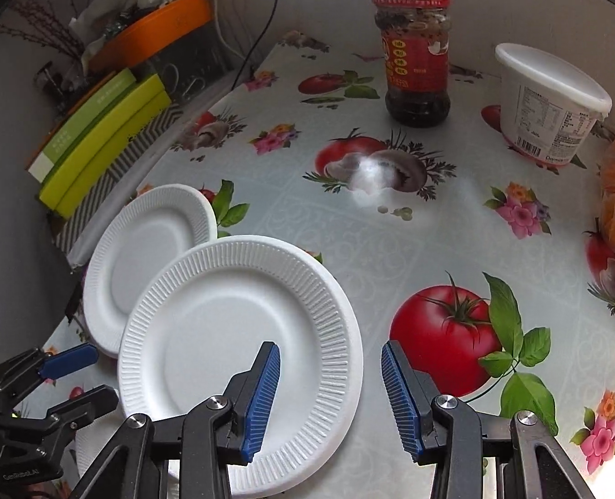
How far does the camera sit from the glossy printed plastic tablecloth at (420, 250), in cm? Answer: Approx. 17.4 centimeters.
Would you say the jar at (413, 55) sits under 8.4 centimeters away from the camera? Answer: No.
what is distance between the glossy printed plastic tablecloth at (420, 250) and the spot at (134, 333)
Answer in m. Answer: Approx. 0.218 meters.
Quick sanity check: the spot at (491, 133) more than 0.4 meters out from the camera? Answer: No.
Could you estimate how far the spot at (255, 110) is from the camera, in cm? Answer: Approx. 34.0 centimeters.
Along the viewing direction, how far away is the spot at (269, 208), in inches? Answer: Approx. 9.1 inches.
